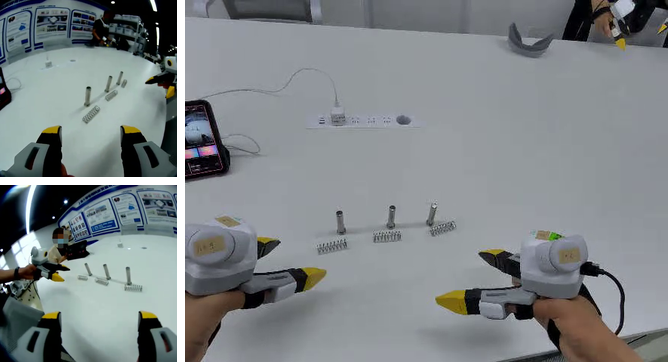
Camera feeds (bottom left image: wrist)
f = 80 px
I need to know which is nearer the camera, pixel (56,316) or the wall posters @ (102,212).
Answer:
pixel (56,316)
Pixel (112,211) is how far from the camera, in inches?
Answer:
63.7 in
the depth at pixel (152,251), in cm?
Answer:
31.1 cm
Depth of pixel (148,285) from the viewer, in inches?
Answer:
6.7 in
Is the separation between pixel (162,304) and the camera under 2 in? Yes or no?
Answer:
no
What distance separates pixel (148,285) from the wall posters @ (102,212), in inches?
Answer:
102.3 in
